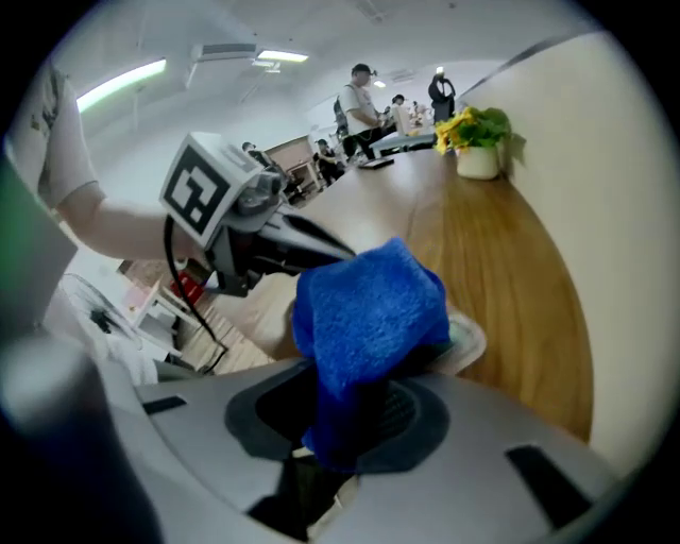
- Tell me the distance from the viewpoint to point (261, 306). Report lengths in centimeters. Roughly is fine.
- 26 centimeters
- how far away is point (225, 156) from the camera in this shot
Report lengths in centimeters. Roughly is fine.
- 10 centimeters
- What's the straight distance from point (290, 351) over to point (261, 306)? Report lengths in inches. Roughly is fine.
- 5 inches
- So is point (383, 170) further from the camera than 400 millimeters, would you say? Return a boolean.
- True
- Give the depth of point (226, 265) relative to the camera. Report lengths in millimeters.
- 130 millimeters
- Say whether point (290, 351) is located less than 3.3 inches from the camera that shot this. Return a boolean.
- False
